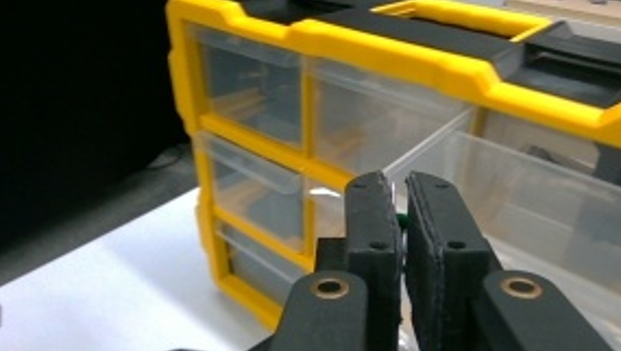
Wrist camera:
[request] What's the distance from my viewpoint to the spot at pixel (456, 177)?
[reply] 0.232 metres.
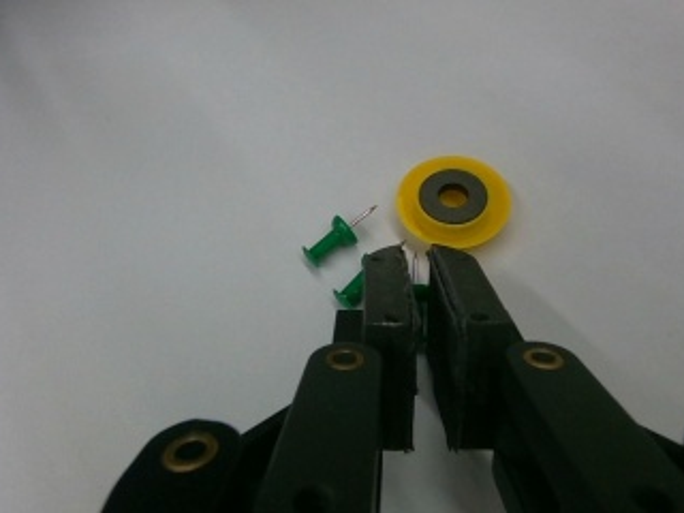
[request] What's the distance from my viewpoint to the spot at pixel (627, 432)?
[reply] 0.049 metres.
